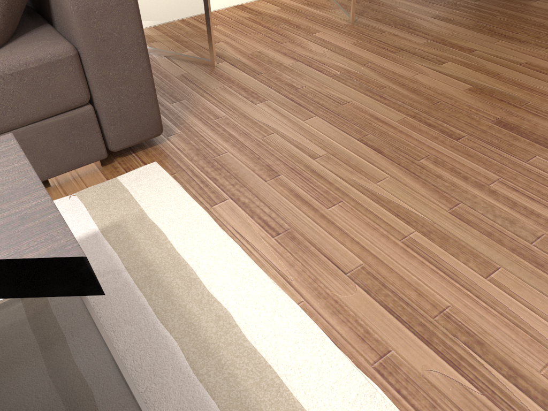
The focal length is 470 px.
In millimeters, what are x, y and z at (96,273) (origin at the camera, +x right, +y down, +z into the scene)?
(-592, 225, 1578)

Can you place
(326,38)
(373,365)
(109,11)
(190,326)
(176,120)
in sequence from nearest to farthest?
1. (373,365)
2. (190,326)
3. (109,11)
4. (176,120)
5. (326,38)

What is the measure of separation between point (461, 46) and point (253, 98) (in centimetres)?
143

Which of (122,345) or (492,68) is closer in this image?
(122,345)

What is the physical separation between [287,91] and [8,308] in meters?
1.82

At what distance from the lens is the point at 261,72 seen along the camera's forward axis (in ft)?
9.06

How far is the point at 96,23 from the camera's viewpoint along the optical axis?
67.6 inches

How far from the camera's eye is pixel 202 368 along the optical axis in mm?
1298

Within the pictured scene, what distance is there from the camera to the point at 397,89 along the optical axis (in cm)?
256

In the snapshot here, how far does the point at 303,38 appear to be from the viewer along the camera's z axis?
315 centimetres

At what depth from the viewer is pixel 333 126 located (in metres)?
2.28

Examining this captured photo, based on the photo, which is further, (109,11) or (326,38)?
(326,38)

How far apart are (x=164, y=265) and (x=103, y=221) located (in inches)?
14.2

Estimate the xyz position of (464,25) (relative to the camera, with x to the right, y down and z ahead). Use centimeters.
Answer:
(131, -123, 325)

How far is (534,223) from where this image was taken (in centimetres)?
172

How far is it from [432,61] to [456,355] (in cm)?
201

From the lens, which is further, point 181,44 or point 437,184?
point 181,44

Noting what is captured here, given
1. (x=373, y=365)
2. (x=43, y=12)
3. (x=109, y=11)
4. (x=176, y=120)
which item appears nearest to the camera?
(x=373, y=365)

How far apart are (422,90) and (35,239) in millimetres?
2168

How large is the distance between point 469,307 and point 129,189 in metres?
1.33

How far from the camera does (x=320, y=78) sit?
268 cm

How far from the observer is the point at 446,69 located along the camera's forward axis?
107 inches

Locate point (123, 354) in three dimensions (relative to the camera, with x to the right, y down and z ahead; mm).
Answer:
(-427, 421, 1344)
